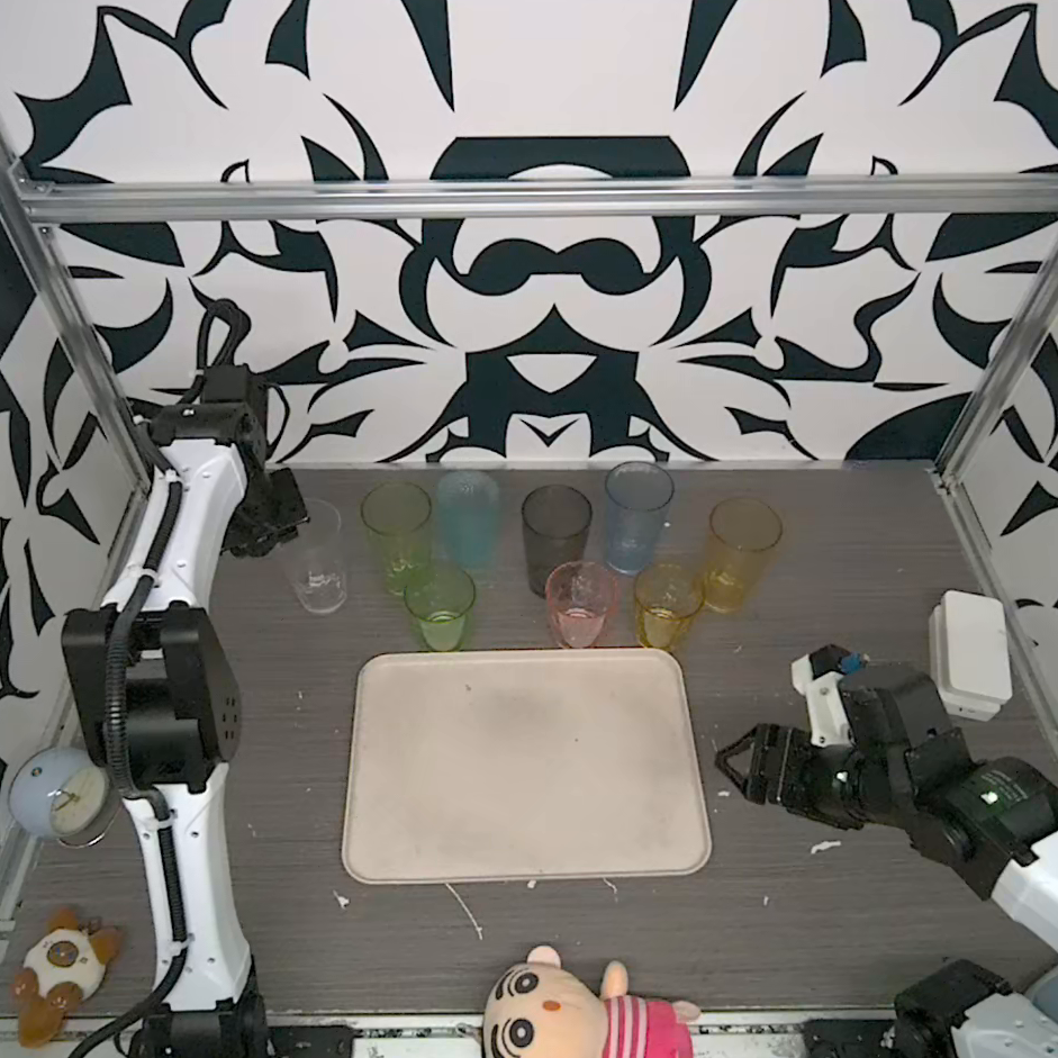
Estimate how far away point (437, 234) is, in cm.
101.8
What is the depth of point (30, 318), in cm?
101.6
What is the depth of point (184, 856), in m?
0.614
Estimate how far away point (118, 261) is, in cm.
103.9
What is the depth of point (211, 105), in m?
0.894
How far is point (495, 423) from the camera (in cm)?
123.6
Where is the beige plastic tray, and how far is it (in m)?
(522, 763), 0.941 m
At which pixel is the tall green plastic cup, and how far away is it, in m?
(398, 516), 1.001 m
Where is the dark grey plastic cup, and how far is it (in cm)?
(555, 518), 101.5 cm
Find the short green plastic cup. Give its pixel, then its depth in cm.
(441, 600), 106.6 cm
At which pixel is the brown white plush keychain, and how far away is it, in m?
(66, 964), 0.782 m
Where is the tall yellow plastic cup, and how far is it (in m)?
(742, 530), 0.991 m
